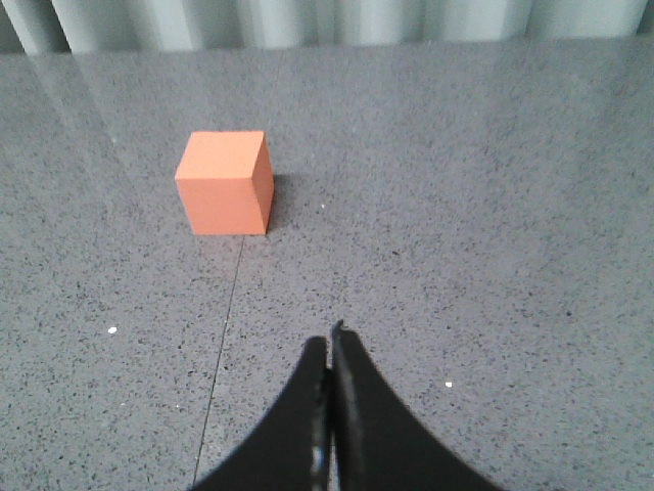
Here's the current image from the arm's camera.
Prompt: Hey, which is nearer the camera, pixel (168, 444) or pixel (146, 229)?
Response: Pixel (168, 444).

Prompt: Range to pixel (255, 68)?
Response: 24.3 inches.

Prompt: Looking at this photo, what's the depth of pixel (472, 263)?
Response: 15.1 inches.

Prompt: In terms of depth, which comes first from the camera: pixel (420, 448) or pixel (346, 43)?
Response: Pixel (420, 448).

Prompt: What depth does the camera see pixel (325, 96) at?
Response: 22.2 inches.

